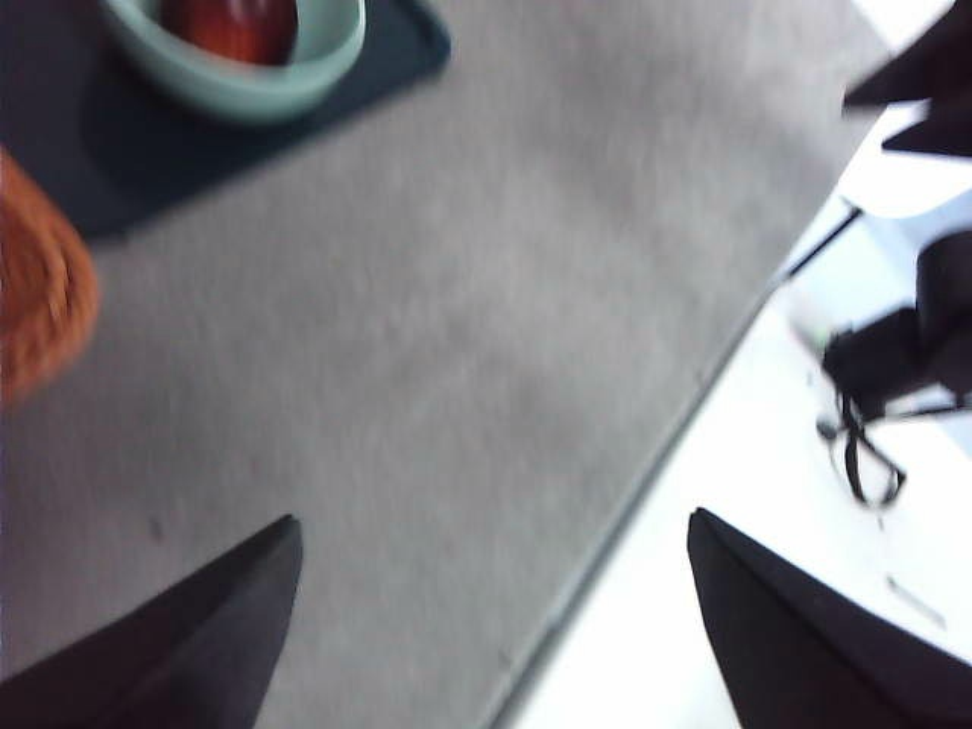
To slide the apple to the nearest side edge of the photo, which way should it move, right or left? Left
If grasping right here misses the apple, was the gripper too far to the left or right in the camera view? Right
Would the teal bowl at pixel (228, 90) get closer to the centre if the camera's view shifted left? Yes
